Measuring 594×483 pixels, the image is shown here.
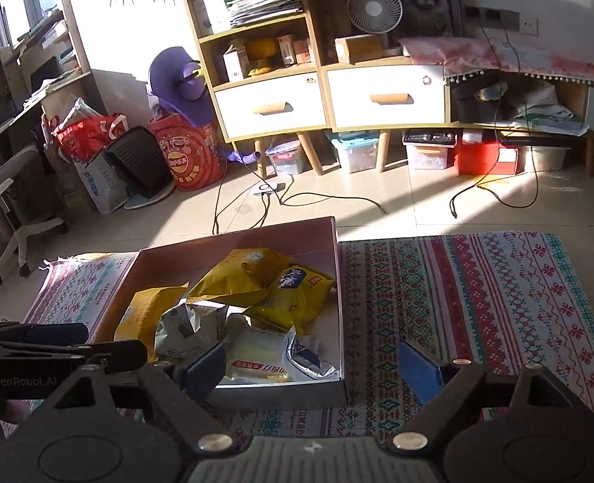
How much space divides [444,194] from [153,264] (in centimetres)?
89.7

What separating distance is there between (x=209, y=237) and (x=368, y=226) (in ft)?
2.09

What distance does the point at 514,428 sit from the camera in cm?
4.9

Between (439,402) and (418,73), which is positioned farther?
(418,73)

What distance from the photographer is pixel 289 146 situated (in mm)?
1195

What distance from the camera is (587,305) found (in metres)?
0.24

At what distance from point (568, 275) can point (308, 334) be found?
29.4 cm

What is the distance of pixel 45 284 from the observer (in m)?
0.47

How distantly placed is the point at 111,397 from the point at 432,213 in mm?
976

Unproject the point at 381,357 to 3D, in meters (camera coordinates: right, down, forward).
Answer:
(0.072, 0.099, 0.264)

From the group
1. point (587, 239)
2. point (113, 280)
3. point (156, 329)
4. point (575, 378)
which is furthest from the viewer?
point (587, 239)

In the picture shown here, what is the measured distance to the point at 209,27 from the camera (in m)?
0.93

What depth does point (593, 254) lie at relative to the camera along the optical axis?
653 millimetres

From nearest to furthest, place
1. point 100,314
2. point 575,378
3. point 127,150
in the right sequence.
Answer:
point 575,378, point 100,314, point 127,150

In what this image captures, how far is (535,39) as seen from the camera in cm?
85.0

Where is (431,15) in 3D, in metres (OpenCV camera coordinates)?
(0.474, -0.842, 0.931)

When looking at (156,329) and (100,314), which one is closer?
(156,329)

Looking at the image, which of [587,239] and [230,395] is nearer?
[230,395]

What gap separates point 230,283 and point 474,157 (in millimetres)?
1036

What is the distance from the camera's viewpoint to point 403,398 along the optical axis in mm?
229

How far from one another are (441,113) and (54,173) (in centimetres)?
184.0

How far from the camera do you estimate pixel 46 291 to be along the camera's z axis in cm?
46.0

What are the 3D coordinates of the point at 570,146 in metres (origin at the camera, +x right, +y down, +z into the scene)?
(0.988, -0.376, 0.866)
